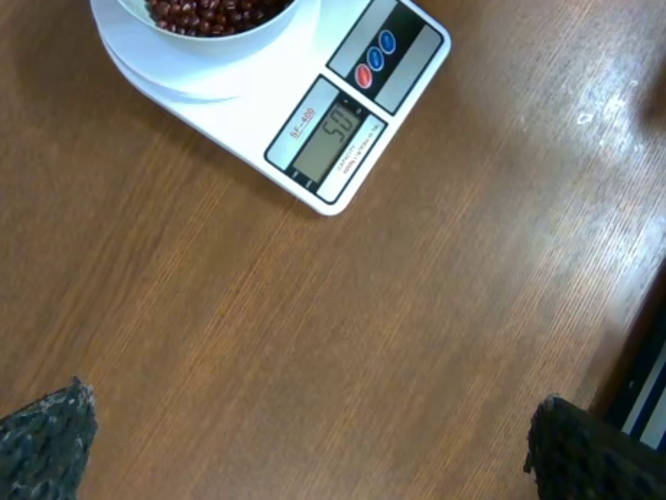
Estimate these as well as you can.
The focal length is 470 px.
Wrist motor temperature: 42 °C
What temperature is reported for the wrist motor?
The wrist motor temperature is reported as 42 °C.
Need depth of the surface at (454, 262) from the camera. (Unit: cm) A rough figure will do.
33 centimeters
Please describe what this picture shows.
A bowl of small, dark red, bean-like items rests on a white digital scale on a brown table, with dark gripper fingers visible at the lower corners.
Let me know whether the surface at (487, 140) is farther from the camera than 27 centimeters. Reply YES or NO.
YES
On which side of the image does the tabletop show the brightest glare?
The right side
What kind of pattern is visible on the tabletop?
Streaked wood grain
